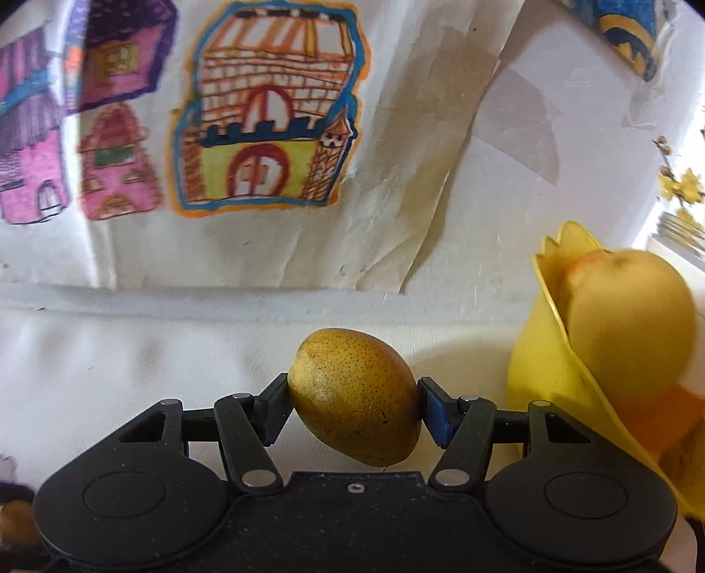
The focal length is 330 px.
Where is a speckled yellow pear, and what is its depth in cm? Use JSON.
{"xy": [354, 397], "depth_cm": 11.1}
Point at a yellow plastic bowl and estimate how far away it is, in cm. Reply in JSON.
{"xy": [543, 375], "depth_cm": 13.6}
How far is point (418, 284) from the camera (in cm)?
21.2
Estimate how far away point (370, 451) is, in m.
0.115
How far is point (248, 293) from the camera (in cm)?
19.2
